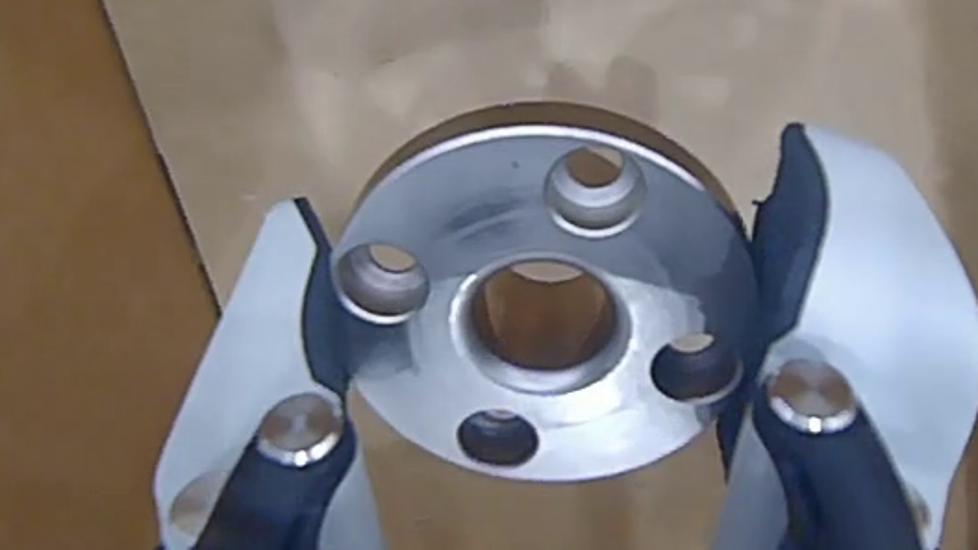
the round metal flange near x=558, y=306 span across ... 2 in.
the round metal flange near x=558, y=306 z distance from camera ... 5 in.
